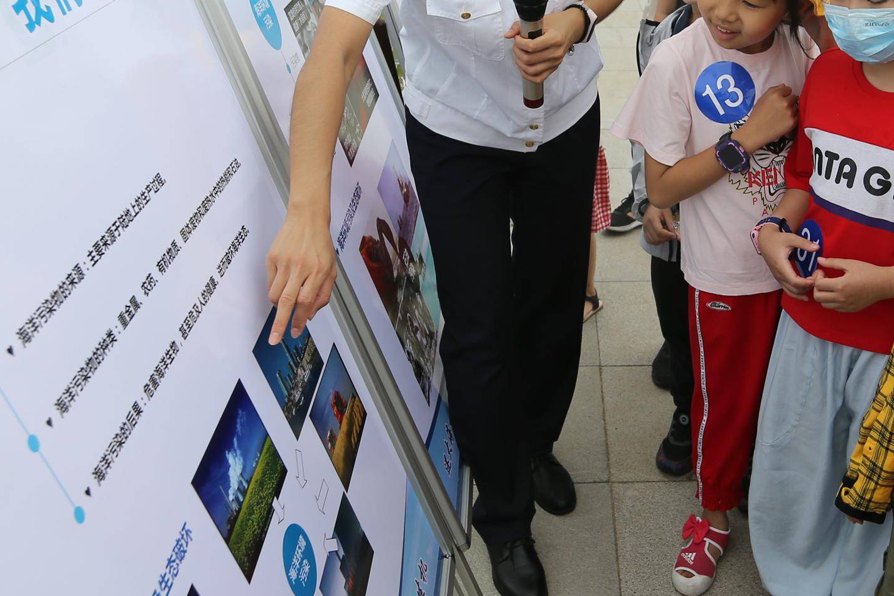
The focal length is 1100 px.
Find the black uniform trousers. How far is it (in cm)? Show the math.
Location: (509, 299)
Edges: (505, 541), (509, 152)
Span in the image = √((509 - 505)² + (541 - 152)²) = 389 px
Actual span ≈ 80.2 cm
Distance from the camera = focal length · actual span / span in the image = 1100 · 80.2 / 389 = 226.8 cm
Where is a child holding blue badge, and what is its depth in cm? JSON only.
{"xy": [860, 247], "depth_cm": 189.5}
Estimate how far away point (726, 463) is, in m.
2.29
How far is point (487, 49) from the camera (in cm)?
211.5
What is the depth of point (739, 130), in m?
2.04
